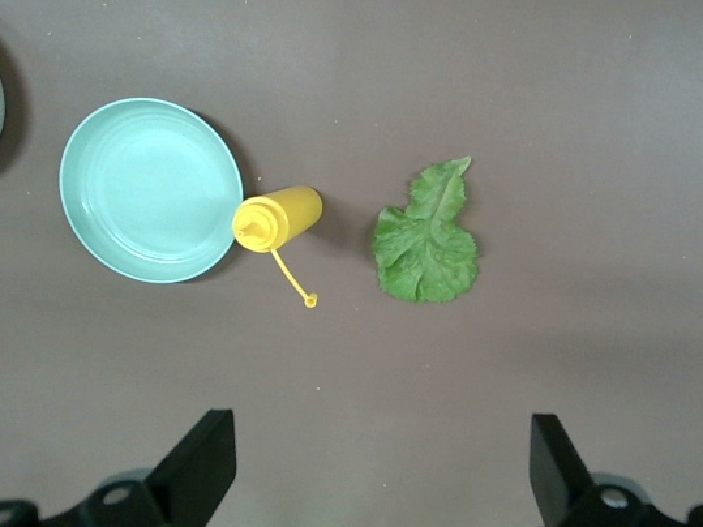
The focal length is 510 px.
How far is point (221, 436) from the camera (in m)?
0.14
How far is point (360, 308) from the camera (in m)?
0.58
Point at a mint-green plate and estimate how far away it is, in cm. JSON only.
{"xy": [151, 189], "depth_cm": 55.5}
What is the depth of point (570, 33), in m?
0.51
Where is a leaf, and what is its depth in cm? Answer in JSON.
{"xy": [424, 252], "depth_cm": 55.8}
